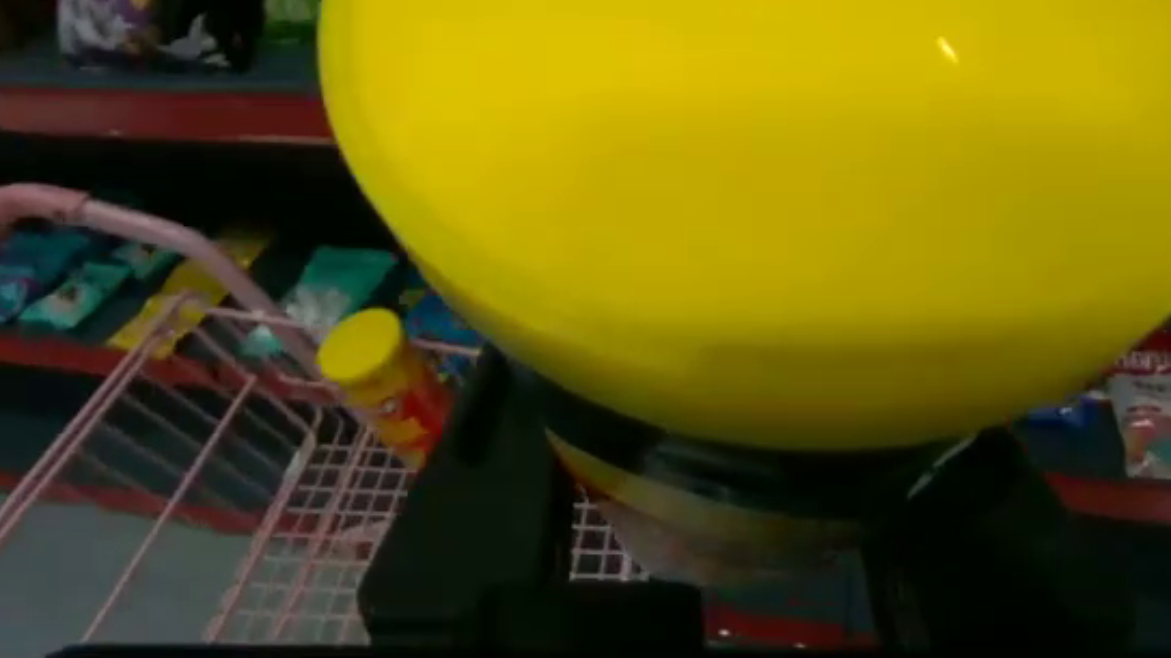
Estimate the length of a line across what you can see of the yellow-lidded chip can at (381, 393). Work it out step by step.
Physical size ≈ 6.9 cm
Opposite edges: (358, 413), (424, 357)
Size in the image = √((424 − 358)² + (413 − 357)²) = 87 px
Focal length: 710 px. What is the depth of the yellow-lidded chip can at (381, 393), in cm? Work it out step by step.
Distance = focal length × physical size / size in the image = 710 × 6.9 / 87 = 56.3 cm
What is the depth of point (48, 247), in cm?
115.1
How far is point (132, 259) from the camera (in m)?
1.118
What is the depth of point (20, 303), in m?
1.084
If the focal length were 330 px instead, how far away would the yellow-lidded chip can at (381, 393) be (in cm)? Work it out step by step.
Distance = focal length × physical size / size in the image = 330 × 6.9 / 87 = 26.2 cm
